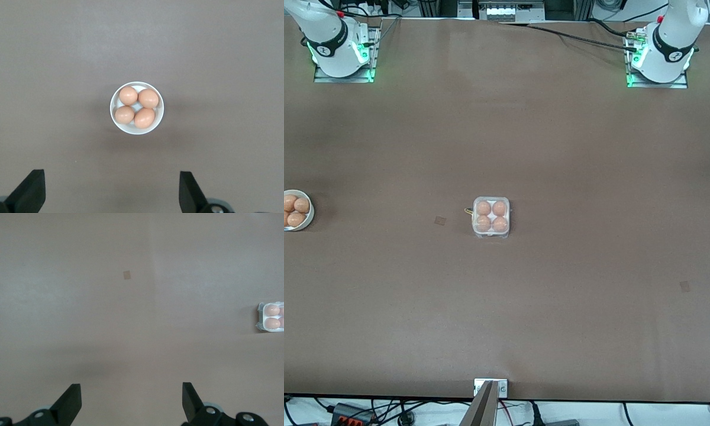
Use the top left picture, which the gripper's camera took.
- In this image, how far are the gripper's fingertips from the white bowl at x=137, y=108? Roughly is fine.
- 369 millimetres.
